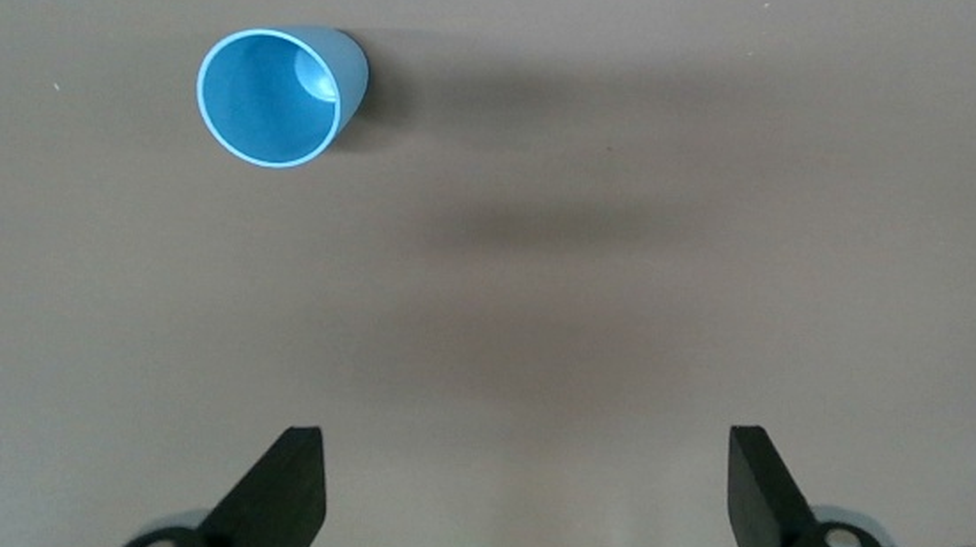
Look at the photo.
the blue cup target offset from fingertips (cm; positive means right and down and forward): (-18.3, -9.7, 29.7)
